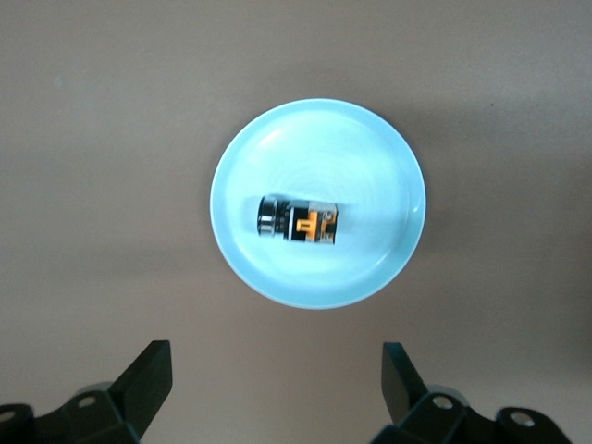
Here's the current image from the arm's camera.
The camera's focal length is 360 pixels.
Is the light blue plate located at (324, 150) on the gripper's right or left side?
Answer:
Right
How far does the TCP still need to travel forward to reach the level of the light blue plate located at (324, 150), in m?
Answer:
0.154 m
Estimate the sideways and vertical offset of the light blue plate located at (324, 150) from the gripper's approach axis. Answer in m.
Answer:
Right 0.032 m; up 0.114 m
